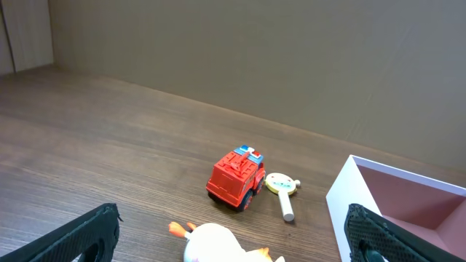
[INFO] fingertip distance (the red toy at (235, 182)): 20.5 centimetres
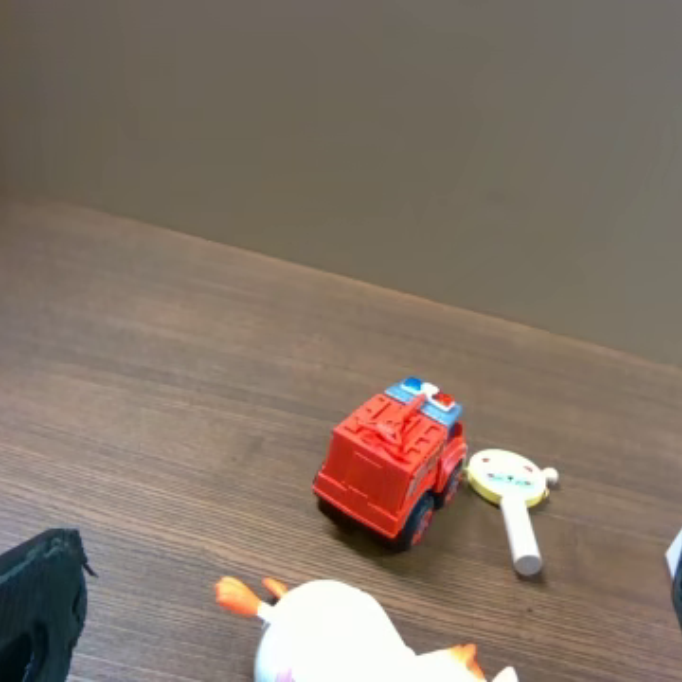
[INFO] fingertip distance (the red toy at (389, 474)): 20.5 centimetres
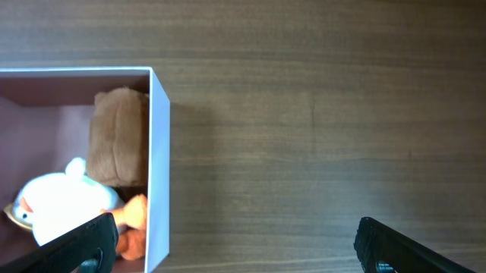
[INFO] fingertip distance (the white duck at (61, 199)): 22.4 centimetres
